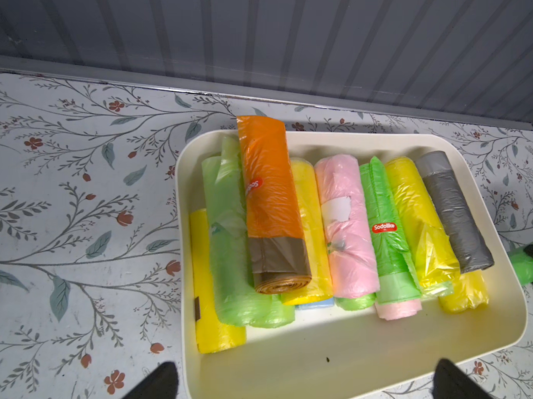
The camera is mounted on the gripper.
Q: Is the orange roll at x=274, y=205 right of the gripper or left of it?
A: Left.
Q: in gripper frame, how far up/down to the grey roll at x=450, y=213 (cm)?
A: Down: 3.4 cm.
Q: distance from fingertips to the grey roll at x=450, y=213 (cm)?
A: 27.5 cm.
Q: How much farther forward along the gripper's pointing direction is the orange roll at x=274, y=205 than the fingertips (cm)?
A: 12.7 cm.
